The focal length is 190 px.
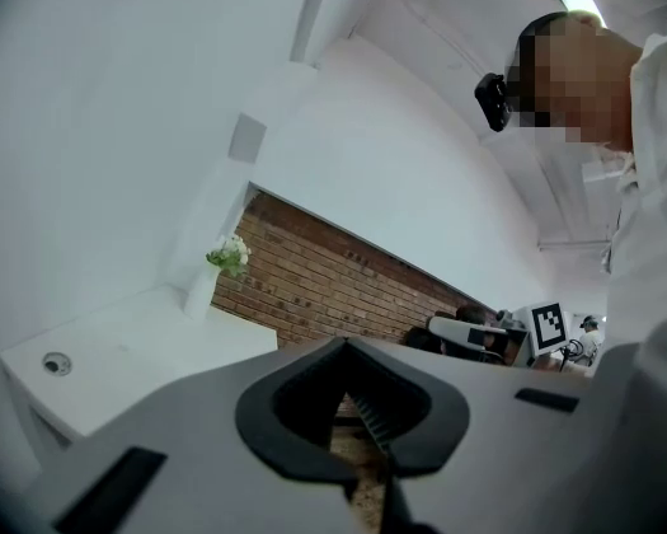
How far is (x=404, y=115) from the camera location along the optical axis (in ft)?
3.774

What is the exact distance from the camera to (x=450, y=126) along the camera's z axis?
131.1cm

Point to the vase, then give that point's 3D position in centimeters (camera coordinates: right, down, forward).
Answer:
(200, 295), at (-51.5, 11.8, 66.8)

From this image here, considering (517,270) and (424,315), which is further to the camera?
(517,270)

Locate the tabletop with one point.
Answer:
(130, 343)

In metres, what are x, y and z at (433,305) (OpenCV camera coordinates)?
(0.872, 0.353, 1.548)

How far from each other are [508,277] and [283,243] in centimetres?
245.1

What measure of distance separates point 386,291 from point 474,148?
67.57 inches

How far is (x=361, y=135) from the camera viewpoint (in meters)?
1.059

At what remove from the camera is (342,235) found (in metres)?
1.238

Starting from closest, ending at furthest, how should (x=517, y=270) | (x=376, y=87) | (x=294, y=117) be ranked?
(x=294, y=117)
(x=376, y=87)
(x=517, y=270)

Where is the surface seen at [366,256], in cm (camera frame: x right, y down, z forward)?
(22.7, -7.3, 130.3)

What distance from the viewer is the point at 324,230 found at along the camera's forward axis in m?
1.199

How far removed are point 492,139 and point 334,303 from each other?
2215 mm

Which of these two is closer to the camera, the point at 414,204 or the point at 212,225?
the point at 212,225

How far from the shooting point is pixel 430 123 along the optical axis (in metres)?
1.233

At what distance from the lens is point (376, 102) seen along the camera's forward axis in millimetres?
1067

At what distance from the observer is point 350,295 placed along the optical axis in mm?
1292

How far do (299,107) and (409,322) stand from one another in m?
1.721
